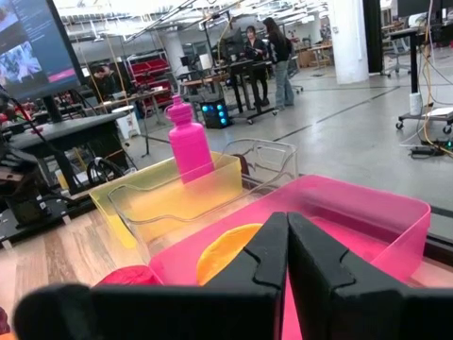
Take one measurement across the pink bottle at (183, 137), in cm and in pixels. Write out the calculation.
Actual size ~ 6.7 cm
Endpoints: (171, 141), (204, 133)
Size in pixels = sqrt((204 - 171)**2 + (141 - 133)**2) = 34 px
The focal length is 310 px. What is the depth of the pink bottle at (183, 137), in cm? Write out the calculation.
Distance = focal length * actual size / size in pixels = 310 * 6.7 / 34 = 61.1 cm
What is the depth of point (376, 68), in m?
6.185
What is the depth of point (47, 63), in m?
0.943
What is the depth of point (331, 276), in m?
0.062
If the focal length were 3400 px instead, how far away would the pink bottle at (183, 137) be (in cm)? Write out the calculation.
Distance = focal length * actual size / size in pixels = 3400 * 6.7 / 34 = 670.0 cm
